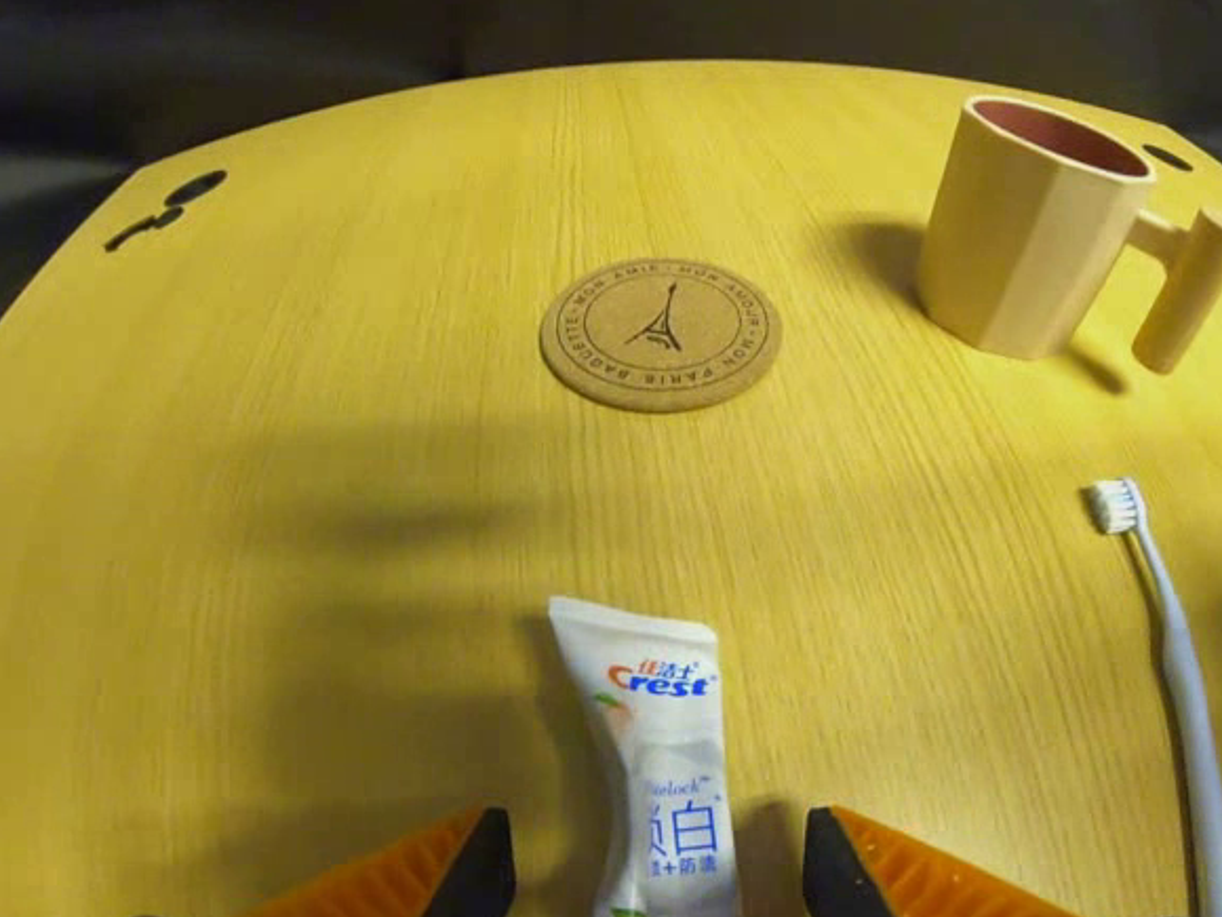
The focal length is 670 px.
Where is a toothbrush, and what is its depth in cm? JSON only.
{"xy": [1113, 496], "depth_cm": 19.9}
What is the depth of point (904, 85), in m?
0.445
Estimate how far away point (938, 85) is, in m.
0.452
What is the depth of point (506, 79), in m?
0.422
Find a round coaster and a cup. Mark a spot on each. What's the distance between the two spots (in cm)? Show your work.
Round coaster: pixel (662, 334), depth ≈ 24.6 cm
Cup: pixel (1037, 211), depth ≈ 18.0 cm
Difference in the image plane ≈ 13.3 cm
Depth difference = 24.6 - 18.0 = 6.6 cm
Total distance = √(difference in the image plane² + depth difference²) = √(13.3² + 6.6²) = 14.8 cm
